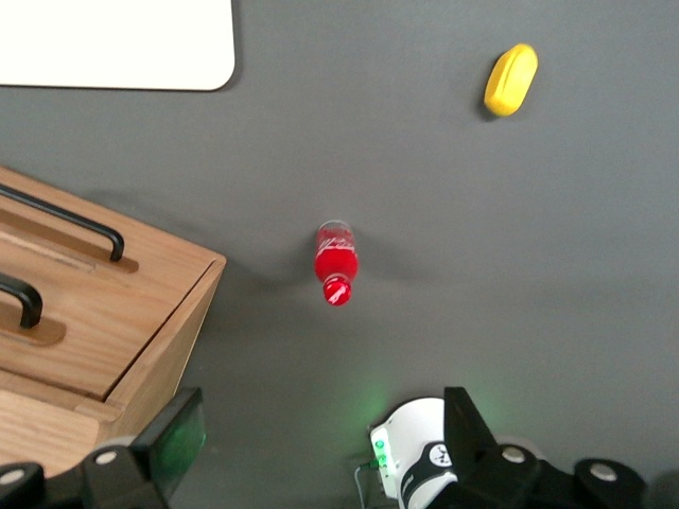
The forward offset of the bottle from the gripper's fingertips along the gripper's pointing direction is 30 cm.
